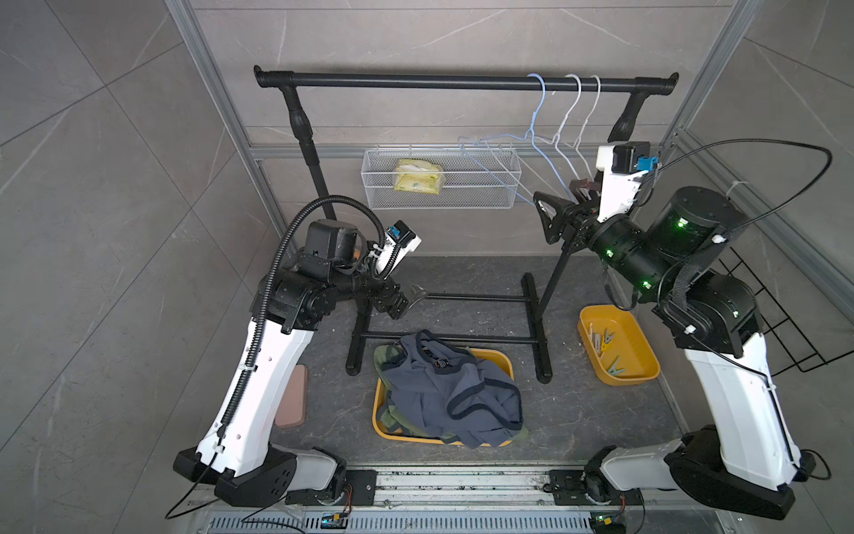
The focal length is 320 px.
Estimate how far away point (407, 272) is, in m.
1.198
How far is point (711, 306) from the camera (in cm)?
33.5
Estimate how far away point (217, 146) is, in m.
0.835
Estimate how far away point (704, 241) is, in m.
0.322
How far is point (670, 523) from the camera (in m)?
0.712
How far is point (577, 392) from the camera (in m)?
0.907
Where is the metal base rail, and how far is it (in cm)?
(469, 500), 74.3 cm
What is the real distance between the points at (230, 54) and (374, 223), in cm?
66.9
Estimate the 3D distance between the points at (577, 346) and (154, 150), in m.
1.146
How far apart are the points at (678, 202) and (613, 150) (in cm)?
9.8
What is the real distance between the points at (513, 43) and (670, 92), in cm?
39.8
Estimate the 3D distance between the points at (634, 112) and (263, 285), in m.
0.629
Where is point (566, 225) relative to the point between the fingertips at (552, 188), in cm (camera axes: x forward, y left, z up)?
-6.3, 0.4, -6.8
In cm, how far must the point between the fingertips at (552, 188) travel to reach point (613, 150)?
12.3
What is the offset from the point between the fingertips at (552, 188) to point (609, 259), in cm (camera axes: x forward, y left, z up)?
-7.8, -4.6, -11.4
